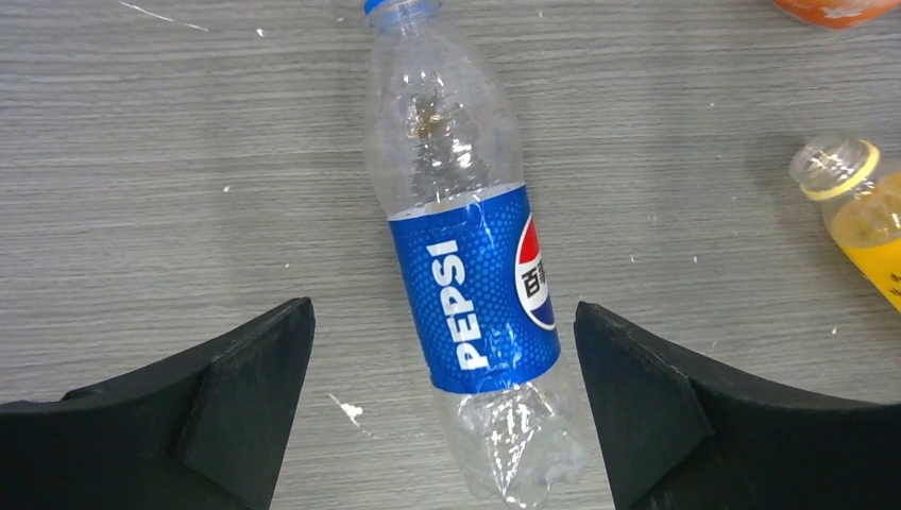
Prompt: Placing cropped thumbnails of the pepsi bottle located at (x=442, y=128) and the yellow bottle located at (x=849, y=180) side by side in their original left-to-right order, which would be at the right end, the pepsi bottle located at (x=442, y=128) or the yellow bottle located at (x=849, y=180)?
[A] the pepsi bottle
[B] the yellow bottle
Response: B

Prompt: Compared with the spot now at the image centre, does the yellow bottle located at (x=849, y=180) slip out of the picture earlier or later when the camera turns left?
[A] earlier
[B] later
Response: A

